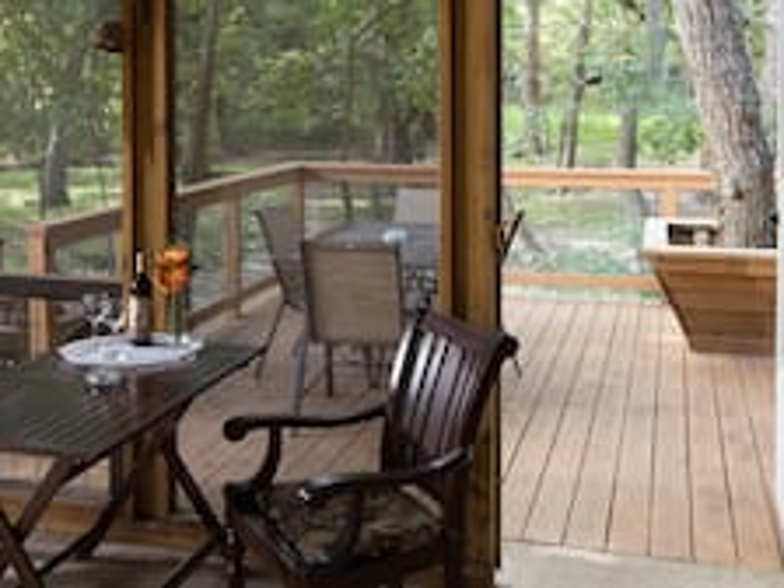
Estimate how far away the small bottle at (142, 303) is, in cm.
351.4
